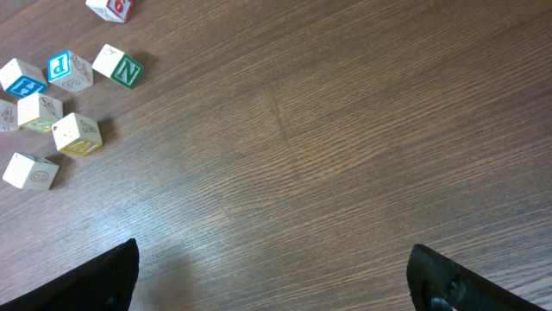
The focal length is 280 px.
Scanning the image from right to left, is the topmost cube at (117, 13) passed before the top cube at (23, 82)?
Yes
If this image had been mistakenly mirrored left-to-right, on which side of the top cube at (23, 82) would the topmost cube at (117, 13) appear, left or right?
Left
Does a band rising from the image's bottom edge touch the topmost cube at (117, 13) before it touches the yellow-faced cube at (78, 137)?
No
